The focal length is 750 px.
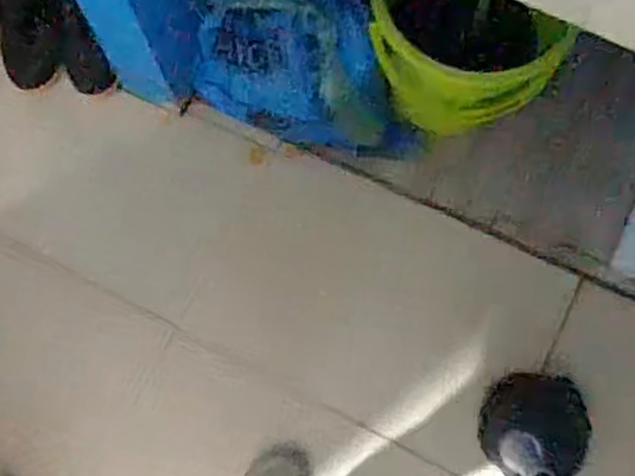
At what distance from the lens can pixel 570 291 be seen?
1337 mm

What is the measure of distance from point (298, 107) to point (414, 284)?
423 millimetres

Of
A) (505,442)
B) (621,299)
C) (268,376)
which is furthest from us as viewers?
(268,376)

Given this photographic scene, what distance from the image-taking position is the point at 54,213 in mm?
1442

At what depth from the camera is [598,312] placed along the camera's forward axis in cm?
132.7

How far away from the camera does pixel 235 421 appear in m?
1.486

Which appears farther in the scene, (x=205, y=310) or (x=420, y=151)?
(x=205, y=310)

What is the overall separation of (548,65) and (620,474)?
27.46 inches

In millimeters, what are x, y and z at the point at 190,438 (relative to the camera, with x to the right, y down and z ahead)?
(-254, 401, 1489)

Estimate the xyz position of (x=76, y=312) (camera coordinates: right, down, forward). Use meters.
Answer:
(-0.476, 0.148, 1.471)

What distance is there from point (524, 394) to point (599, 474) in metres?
0.253

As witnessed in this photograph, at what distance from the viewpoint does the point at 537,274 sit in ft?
4.430

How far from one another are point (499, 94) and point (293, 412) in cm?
70.4

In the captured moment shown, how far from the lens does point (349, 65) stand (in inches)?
45.10

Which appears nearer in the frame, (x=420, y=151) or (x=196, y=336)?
(x=420, y=151)

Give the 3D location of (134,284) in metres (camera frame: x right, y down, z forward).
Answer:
(-0.364, 0.092, 1.484)

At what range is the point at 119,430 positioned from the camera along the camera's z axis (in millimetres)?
1486

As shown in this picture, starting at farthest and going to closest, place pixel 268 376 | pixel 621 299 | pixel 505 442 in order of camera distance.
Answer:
pixel 268 376, pixel 621 299, pixel 505 442

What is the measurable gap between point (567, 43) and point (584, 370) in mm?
564

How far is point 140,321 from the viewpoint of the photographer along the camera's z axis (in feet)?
4.892

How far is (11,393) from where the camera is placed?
1456mm

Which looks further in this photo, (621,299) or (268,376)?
(268,376)

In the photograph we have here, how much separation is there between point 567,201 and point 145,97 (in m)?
0.772
